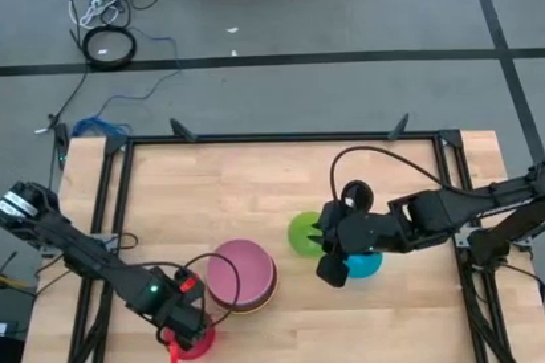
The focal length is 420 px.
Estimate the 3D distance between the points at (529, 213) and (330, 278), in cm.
38.5
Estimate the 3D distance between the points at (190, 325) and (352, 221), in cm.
34.0
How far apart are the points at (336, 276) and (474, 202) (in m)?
0.25
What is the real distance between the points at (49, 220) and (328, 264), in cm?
44.7
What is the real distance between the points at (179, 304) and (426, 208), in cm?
45.7
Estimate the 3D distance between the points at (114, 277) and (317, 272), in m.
0.33
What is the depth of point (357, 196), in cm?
75.6
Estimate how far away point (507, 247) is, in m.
0.88
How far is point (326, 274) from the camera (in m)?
0.70
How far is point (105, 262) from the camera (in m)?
0.69
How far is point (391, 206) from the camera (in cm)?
64.5
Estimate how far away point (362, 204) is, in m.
0.77
